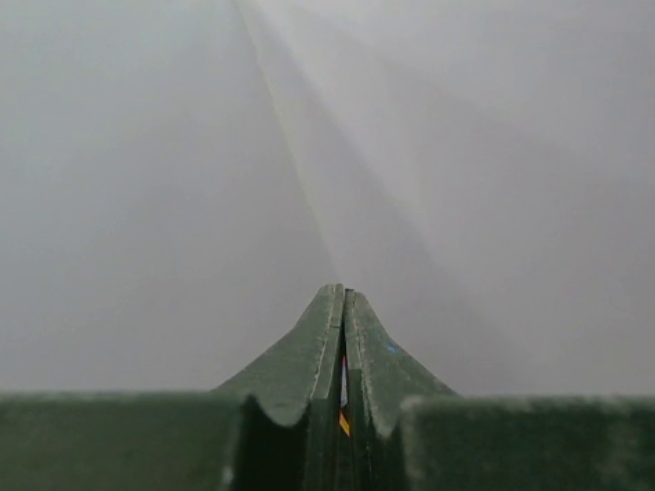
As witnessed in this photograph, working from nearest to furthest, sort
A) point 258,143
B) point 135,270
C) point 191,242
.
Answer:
1. point 135,270
2. point 191,242
3. point 258,143

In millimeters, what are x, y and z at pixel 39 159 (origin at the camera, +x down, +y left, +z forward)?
(-102, 342, 653)

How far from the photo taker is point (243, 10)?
0.857 m

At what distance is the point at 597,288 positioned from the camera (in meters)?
0.670

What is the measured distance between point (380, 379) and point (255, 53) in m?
0.878

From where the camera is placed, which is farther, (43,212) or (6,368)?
(43,212)

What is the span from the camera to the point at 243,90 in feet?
2.841

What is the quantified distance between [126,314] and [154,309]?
0.039 m

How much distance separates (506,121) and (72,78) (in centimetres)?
54.4

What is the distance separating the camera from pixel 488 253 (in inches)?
29.58

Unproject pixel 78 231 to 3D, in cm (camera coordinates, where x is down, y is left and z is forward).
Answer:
(-1.7, 30.5, 67.5)

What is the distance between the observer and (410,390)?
79mm

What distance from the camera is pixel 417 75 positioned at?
706 millimetres

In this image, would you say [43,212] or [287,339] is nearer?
[287,339]

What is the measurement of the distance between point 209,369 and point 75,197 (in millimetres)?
295

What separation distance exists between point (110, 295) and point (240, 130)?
1.058 feet

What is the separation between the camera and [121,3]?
73.8cm

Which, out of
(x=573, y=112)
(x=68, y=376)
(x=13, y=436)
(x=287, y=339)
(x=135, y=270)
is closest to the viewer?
(x=13, y=436)

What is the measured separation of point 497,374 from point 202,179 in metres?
0.535

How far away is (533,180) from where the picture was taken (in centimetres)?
66.4

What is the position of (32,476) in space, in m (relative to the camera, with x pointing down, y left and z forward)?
(0.013, 0.017, 0.031)

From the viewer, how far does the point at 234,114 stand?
2.794 feet

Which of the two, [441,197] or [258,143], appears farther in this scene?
[258,143]
